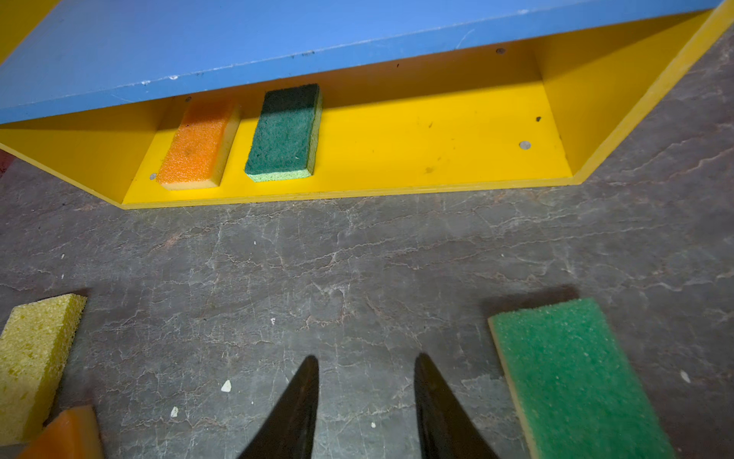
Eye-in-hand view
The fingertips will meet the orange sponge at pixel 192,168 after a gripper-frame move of 18.4 centimetres left, 1.0 centimetres up and 22.1 centimetres forward.
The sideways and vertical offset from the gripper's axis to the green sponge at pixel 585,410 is 13.4 centimetres right and 7.4 centimetres down.
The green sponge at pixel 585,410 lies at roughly 15.2 centimetres from the camera.
